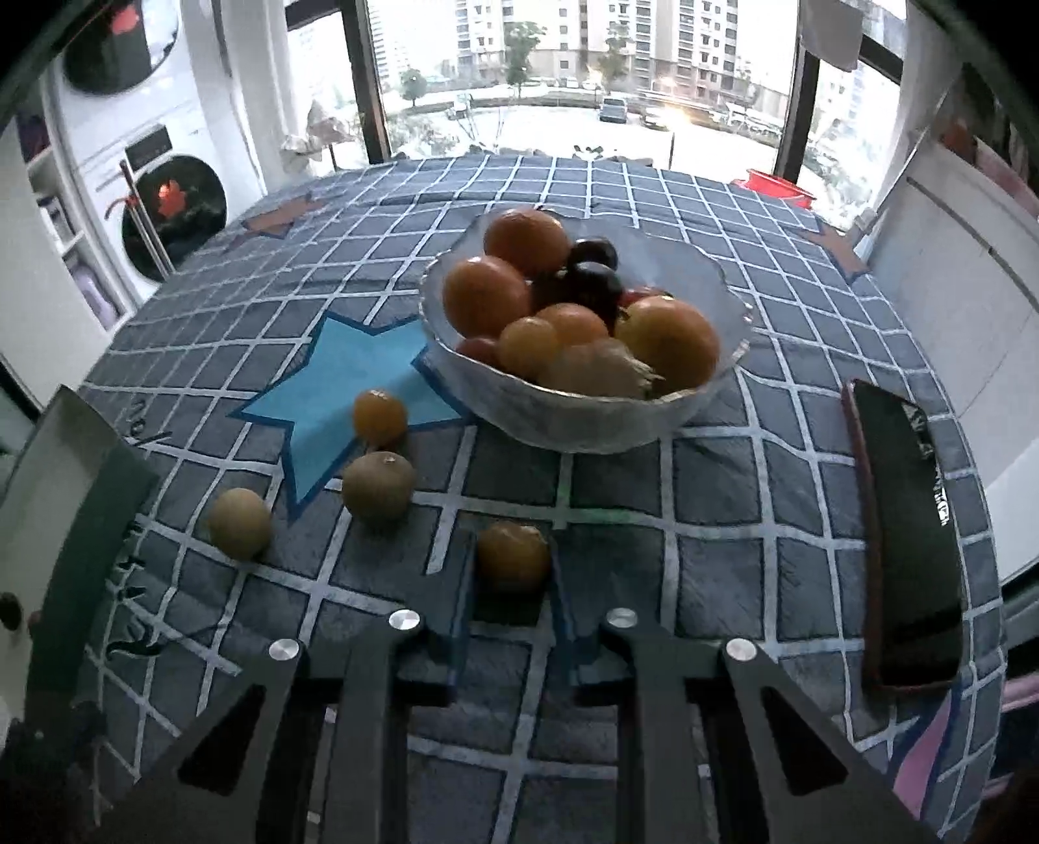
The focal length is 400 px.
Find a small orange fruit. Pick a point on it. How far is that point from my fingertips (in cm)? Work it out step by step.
Where the fingertips would meet: at (513, 553), depth ≈ 12.9 cm
Small orange fruit: at (513, 556), depth ≈ 11.1 cm
Forward = object depth - fingertip depth = 11.1 - 12.9 = -1.8 cm
Right of the fingertips ≈ 0.0 cm
Down from the fingertips ≈ -0.4 cm
Total distance = √(forward² + right² + down²) = √((-1.8)² + 0.0² + (-0.4)²) = 1.8 cm
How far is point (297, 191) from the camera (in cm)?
39.7
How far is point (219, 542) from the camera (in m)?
0.117
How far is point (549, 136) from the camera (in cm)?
148.1
